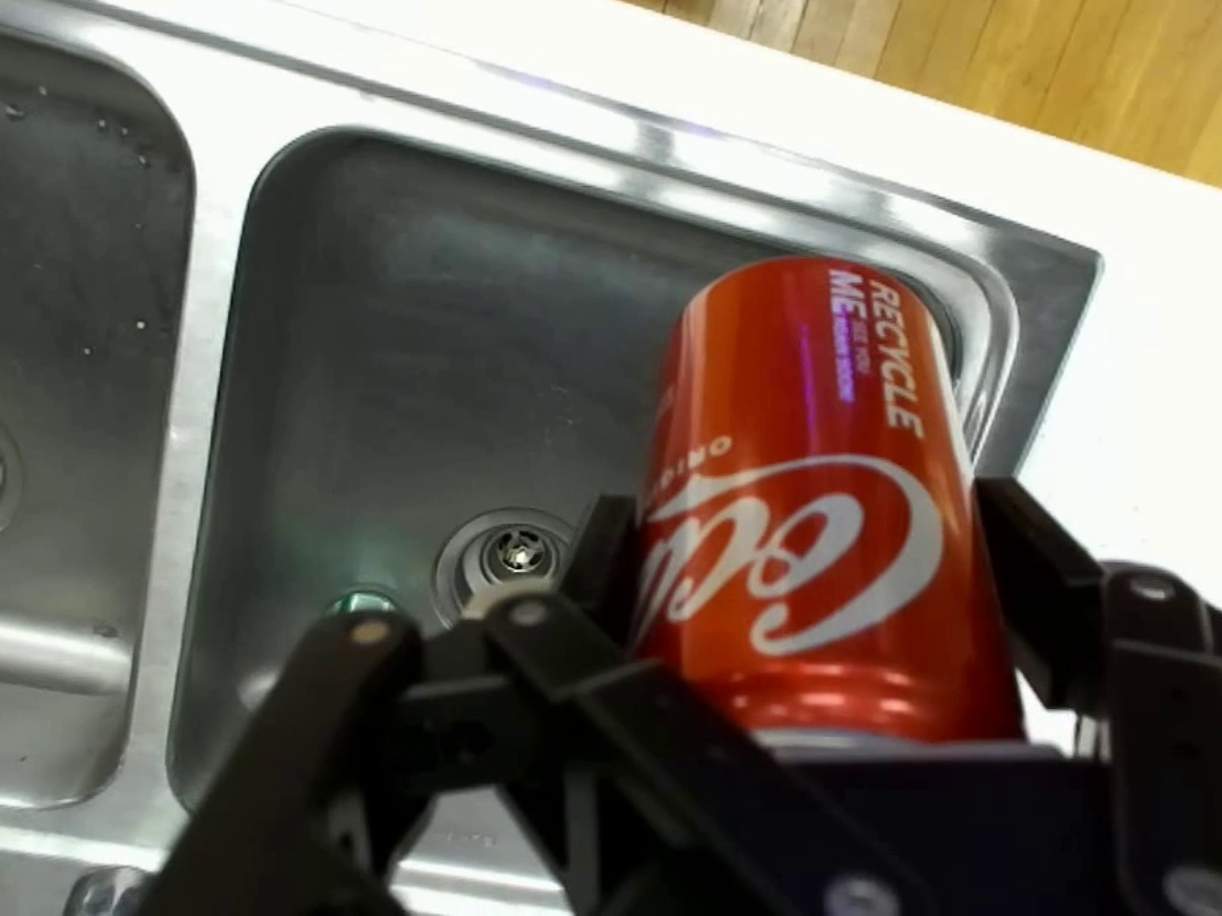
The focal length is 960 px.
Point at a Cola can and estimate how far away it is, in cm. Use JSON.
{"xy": [815, 610], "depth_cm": 12.4}
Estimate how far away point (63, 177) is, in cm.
54.4
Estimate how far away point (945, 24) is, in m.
1.236
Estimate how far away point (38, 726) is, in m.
0.598
